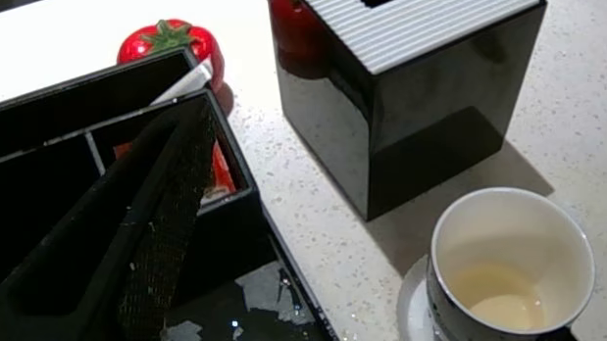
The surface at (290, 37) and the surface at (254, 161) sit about 116 millimetres from each other.
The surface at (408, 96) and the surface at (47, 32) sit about 375 millimetres from each other.
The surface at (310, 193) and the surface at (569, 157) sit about 209 millimetres from each other.
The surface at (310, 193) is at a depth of 491 millimetres.
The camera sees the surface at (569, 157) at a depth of 493 millimetres.
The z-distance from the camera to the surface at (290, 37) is 433 millimetres.
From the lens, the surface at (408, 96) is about 376 millimetres away.
